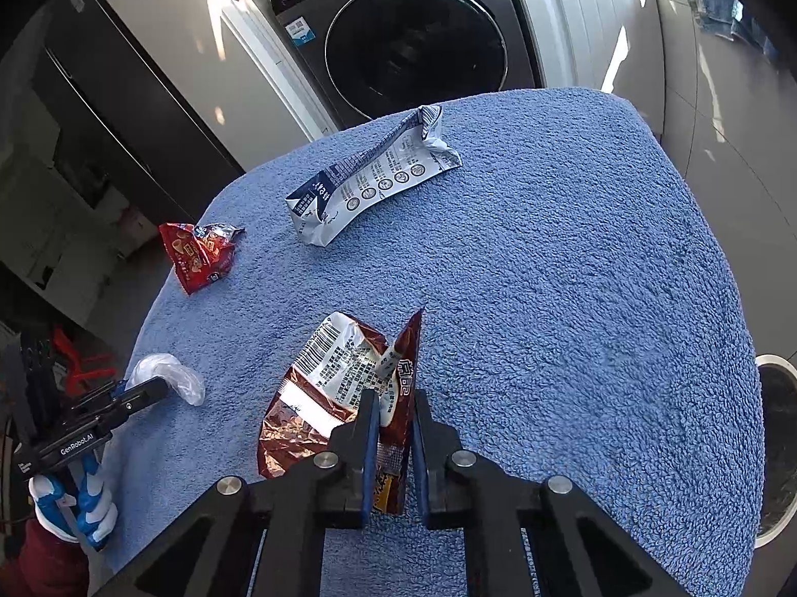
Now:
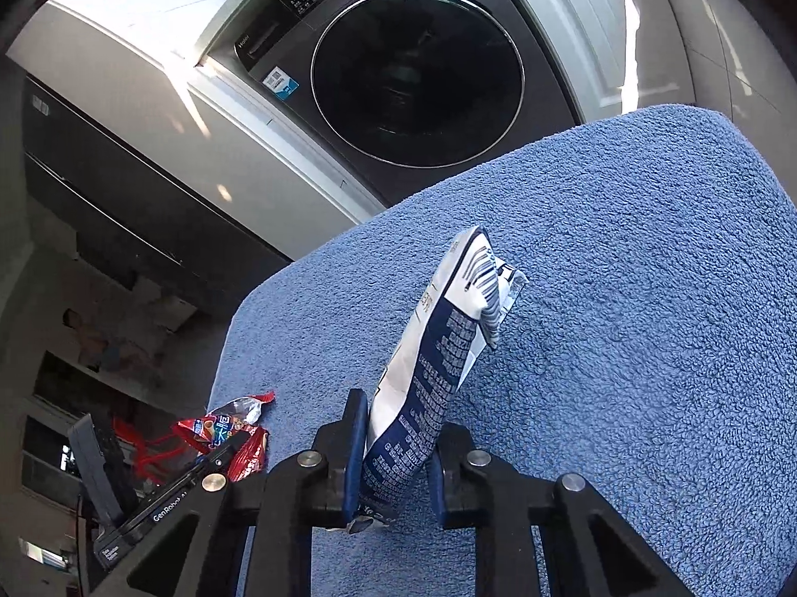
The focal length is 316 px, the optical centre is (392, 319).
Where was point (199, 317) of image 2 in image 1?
[152, 246]
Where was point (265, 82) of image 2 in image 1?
[287, 28]
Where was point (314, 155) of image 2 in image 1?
[308, 100]
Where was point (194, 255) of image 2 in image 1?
[170, 173]
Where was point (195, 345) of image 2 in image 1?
[144, 271]
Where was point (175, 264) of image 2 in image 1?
[149, 179]
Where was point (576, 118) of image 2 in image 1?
hidden
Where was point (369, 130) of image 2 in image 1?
[362, 88]
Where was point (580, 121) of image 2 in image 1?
hidden
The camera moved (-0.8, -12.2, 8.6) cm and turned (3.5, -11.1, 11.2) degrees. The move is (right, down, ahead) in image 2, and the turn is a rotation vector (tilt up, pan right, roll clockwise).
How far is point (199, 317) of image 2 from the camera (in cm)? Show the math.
Match in image 1: (152, 246)
Lens distortion: too large to triangulate
Depth by eye: about 248.5 cm
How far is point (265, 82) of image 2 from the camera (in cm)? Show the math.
Match in image 1: (287, 28)
Lens distortion: too large to triangulate
Depth by eye: about 56.7 cm
